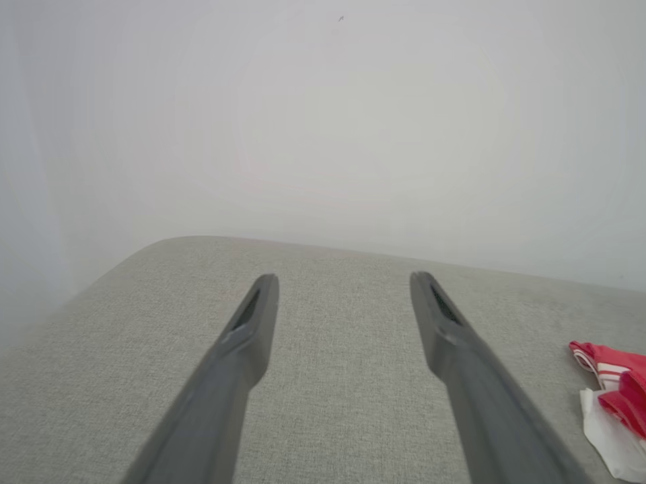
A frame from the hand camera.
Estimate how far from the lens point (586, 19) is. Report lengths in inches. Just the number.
18.2

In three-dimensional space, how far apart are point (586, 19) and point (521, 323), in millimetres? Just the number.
496

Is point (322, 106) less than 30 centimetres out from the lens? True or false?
false

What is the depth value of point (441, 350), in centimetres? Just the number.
7.4

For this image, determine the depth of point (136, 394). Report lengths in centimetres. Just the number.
26.0

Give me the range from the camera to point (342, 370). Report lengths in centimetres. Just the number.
28.5

